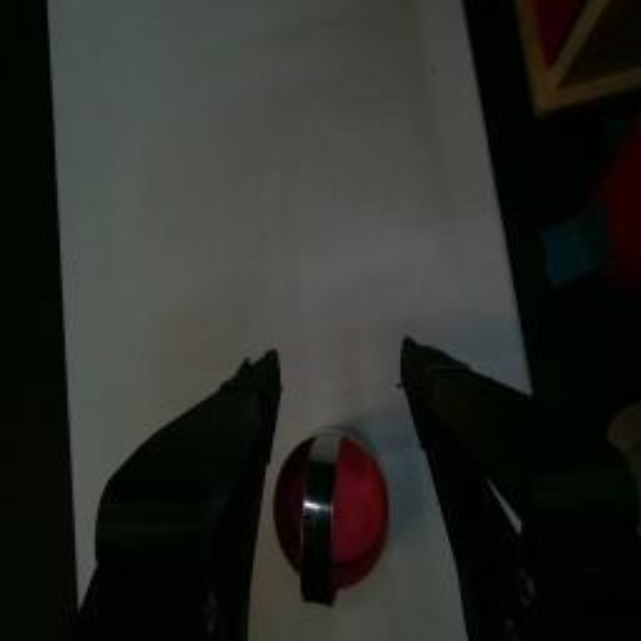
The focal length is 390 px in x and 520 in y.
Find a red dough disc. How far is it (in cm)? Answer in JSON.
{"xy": [356, 502], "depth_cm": 18.4}
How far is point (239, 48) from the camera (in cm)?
22.9
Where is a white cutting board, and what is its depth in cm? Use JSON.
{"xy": [251, 201], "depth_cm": 22.0}
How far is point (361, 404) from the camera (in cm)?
20.2
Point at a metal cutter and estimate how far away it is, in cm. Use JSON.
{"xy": [326, 519], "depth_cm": 14.2}
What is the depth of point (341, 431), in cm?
18.7
